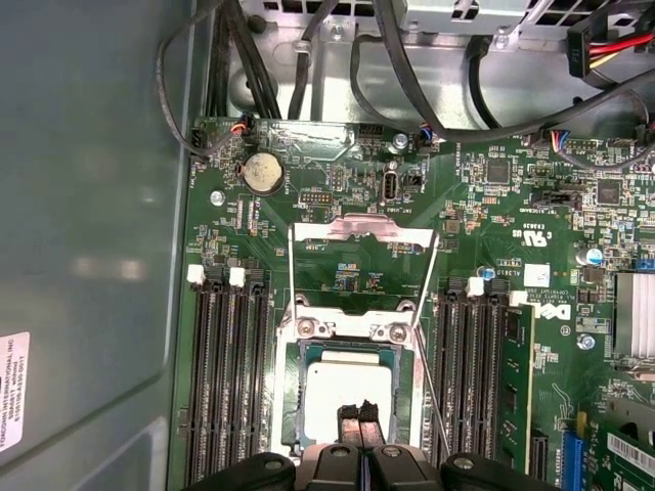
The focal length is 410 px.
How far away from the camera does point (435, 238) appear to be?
16.1 cm

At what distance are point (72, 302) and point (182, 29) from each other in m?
0.13

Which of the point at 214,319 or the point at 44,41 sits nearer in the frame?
the point at 44,41

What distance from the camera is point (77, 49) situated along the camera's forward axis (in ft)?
0.41

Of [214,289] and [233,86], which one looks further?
[233,86]

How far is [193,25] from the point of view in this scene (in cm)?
19.3

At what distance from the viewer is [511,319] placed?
0.640 ft

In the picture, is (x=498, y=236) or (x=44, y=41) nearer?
(x=44, y=41)

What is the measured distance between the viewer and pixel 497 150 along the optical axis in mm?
212

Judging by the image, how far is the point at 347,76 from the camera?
23.0cm

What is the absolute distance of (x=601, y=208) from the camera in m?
0.21

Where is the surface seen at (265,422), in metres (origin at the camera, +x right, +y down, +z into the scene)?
(-0.031, 0.088, 0.207)

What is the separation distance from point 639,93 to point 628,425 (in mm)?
170

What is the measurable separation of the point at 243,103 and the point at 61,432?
0.18 metres

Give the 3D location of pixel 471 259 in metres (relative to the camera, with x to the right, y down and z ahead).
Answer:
(0.075, 0.004, 0.210)

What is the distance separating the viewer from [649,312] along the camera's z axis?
197mm

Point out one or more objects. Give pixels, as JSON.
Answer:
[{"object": "cpu cover", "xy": [358, 231]}]

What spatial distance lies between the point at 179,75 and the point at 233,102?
0.04m
